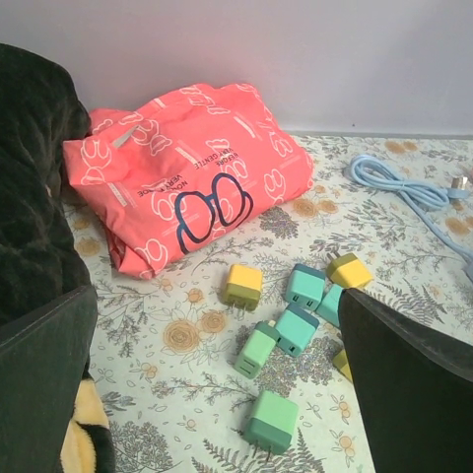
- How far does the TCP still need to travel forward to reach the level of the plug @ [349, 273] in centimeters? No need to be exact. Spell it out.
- twenty-three centimetres
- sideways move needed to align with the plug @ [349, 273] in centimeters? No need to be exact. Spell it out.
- sixteen centimetres right
